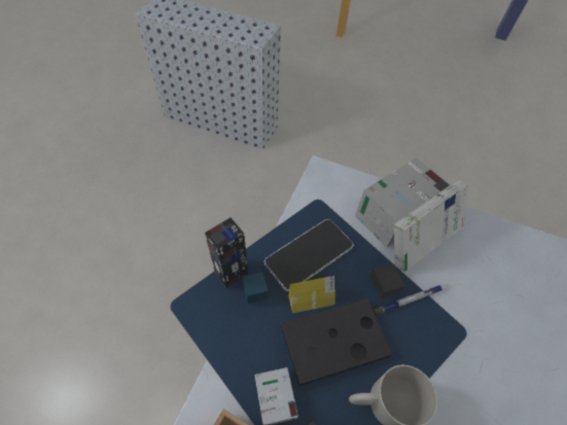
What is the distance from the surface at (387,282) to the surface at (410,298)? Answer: 49 millimetres
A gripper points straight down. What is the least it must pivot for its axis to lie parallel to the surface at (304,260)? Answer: 90°
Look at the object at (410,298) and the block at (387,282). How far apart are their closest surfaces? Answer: 12 millimetres
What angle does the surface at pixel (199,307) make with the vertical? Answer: 90°
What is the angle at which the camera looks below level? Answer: 56°
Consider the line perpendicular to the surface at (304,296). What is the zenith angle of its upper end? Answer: 60°
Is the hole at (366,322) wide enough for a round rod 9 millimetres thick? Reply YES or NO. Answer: YES
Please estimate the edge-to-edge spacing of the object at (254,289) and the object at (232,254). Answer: 13 millimetres
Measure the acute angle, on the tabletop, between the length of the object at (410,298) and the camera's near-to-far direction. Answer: 66°
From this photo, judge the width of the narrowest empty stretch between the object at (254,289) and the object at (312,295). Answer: 36 millimetres
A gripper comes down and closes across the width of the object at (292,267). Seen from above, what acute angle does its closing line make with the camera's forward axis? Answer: 37°
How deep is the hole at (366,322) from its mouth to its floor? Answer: 13 millimetres
